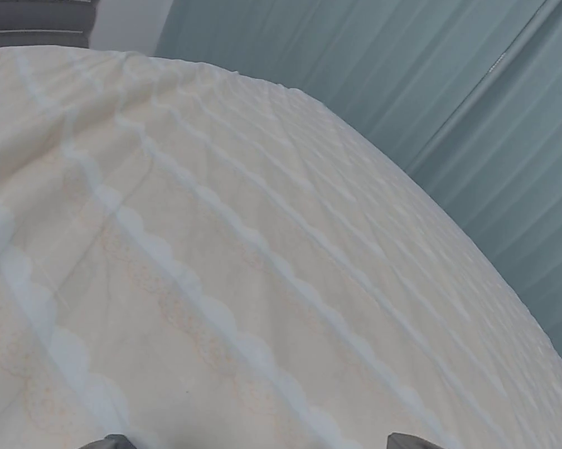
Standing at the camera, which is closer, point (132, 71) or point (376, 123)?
point (132, 71)

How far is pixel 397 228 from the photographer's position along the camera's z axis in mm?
442

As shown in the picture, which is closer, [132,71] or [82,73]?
[82,73]

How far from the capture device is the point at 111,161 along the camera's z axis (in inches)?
8.16

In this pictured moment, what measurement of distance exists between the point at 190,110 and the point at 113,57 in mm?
177

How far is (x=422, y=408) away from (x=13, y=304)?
0.272m

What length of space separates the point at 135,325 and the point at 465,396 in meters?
0.299

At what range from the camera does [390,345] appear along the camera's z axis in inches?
8.52

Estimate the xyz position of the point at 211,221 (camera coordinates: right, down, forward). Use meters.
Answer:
(-0.052, -0.003, 0.214)

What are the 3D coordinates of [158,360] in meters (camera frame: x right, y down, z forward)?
(-0.057, 0.061, 0.115)

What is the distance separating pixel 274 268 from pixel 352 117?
1221 millimetres

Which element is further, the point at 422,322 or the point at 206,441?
the point at 422,322

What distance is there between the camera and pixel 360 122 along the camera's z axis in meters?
1.262

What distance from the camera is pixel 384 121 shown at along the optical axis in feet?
3.952

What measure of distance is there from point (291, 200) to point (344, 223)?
72 millimetres

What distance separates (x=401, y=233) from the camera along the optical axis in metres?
0.437

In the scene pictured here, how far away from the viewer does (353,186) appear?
471 millimetres

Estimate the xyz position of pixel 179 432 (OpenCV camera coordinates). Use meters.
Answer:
(-0.042, 0.085, 0.094)

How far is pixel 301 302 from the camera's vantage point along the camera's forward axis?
19.7 cm

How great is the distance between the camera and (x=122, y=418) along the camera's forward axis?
0.285 ft

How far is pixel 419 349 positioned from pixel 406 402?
2.73 inches

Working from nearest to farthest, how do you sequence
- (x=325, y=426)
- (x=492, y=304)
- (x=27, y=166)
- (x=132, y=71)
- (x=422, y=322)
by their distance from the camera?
1. (x=325, y=426)
2. (x=27, y=166)
3. (x=422, y=322)
4. (x=132, y=71)
5. (x=492, y=304)

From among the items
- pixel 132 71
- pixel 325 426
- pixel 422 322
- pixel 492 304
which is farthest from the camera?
pixel 492 304
